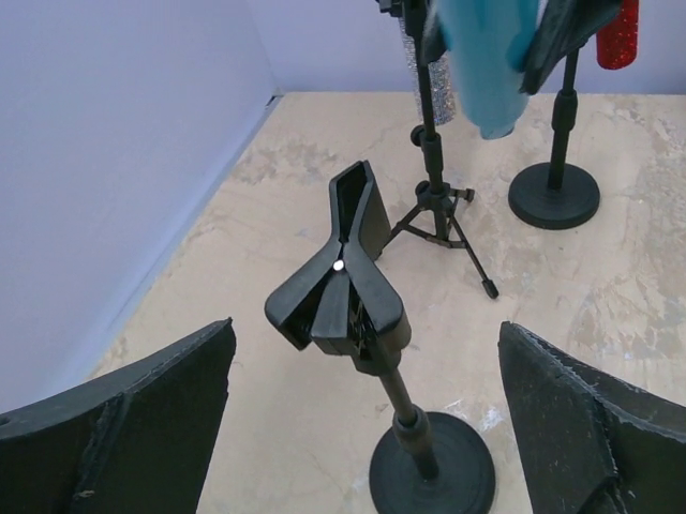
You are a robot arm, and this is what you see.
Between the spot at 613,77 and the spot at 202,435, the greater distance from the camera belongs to the spot at 613,77.
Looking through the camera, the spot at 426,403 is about 44 cm away.
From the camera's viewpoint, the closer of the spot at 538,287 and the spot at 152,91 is the spot at 538,287.
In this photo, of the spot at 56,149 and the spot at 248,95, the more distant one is the spot at 248,95.
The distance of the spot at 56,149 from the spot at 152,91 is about 16 cm.
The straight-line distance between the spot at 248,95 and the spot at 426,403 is 63 cm.
